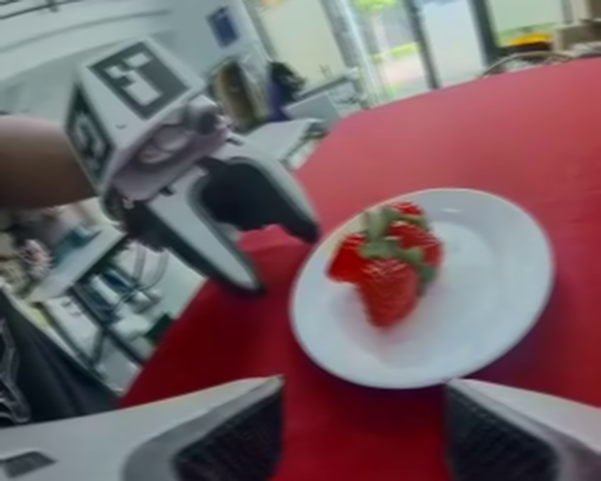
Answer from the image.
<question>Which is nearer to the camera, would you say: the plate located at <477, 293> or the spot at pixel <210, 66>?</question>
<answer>the plate located at <477, 293></answer>
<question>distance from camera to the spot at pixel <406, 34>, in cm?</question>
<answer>280.2 centimetres</answer>
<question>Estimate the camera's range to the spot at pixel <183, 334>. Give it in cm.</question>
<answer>24.4 centimetres</answer>
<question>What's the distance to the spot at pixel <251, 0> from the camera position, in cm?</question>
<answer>317.4 centimetres</answer>
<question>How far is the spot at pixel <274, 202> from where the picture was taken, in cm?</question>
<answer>23.6 centimetres</answer>
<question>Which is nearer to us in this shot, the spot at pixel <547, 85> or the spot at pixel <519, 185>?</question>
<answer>the spot at pixel <519, 185></answer>
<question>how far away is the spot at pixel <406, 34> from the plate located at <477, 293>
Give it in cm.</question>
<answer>381.1 centimetres</answer>
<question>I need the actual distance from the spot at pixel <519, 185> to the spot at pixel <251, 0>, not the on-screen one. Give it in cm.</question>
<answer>439.7 centimetres</answer>
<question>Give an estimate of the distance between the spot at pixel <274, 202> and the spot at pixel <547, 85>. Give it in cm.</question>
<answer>44.8 centimetres</answer>
